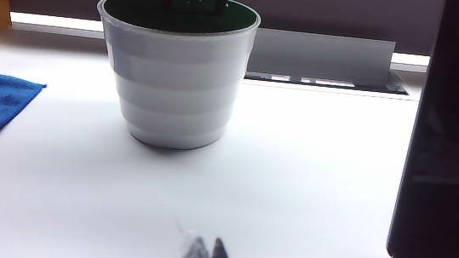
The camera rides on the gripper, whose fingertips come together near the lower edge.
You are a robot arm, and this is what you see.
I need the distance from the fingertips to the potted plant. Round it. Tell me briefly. 26 centimetres away.
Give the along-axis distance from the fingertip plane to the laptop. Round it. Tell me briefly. About 14 centimetres, forward only.
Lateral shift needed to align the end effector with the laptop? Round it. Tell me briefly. Close to 16 centimetres right.
